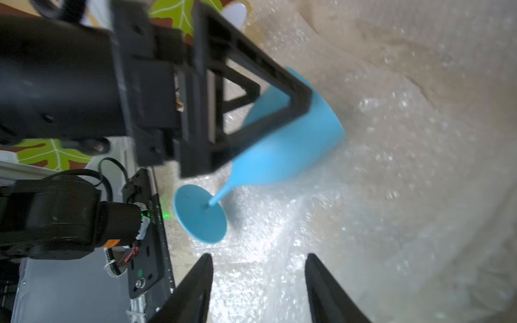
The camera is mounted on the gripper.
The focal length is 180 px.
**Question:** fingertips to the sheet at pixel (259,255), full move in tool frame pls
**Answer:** 0.1 cm right, 9.4 cm down, 7.7 cm forward

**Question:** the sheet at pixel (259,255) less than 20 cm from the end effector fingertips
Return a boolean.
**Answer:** True

